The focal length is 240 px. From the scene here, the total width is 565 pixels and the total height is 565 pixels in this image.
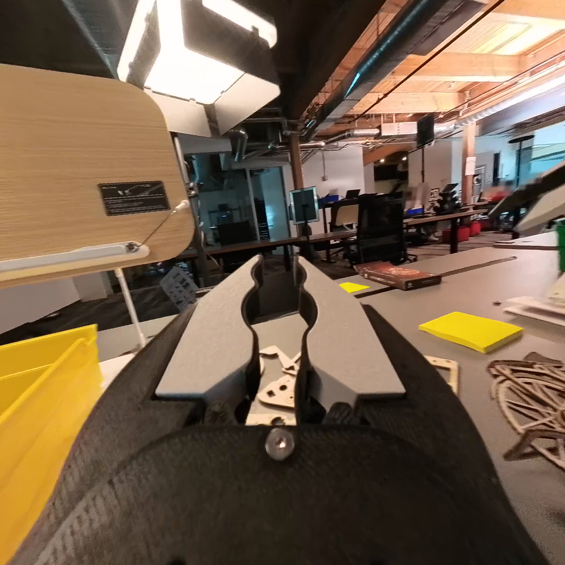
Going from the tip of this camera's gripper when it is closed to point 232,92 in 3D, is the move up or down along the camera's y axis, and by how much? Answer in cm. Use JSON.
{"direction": "up", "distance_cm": 42.0}

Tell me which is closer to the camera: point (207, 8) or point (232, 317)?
point (232, 317)

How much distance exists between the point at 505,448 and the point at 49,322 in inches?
181.51

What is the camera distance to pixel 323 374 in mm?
69

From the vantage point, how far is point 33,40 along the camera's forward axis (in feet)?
8.37

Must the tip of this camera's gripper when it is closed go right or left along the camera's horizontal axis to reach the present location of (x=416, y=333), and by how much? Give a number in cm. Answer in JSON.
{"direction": "right", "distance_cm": 18.2}

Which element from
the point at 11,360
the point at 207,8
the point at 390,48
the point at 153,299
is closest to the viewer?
the point at 11,360

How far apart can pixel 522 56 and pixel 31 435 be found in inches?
315.98

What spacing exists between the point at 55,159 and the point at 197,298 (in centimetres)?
32.6

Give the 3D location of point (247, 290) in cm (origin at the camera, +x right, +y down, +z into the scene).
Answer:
(-1.5, 0.3, 10.2)

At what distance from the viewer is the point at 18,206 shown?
0.791 feet

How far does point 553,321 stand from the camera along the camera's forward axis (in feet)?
0.99

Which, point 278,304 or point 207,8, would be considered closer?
point 207,8

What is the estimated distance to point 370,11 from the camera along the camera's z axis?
2503 mm

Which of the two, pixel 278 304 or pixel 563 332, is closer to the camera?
pixel 563 332

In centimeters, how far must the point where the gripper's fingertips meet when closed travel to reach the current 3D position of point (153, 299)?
418.0

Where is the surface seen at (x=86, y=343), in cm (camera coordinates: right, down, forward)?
(-15.8, 4.9, 19.1)

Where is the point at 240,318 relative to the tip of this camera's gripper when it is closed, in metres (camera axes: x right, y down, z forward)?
(-0.016, 0.028, -0.064)

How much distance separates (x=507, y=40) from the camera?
162.29 inches

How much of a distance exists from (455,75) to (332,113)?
2.52m

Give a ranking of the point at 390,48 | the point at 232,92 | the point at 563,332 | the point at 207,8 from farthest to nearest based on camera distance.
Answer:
the point at 390,48, the point at 232,92, the point at 207,8, the point at 563,332

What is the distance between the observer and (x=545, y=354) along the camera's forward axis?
9.66 inches

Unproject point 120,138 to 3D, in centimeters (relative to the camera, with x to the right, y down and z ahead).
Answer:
(-20.0, -17.8, 29.2)

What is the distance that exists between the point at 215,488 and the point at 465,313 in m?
0.43

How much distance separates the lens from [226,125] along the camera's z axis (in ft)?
1.96

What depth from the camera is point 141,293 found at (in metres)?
4.27

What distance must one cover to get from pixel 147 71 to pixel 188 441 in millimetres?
517
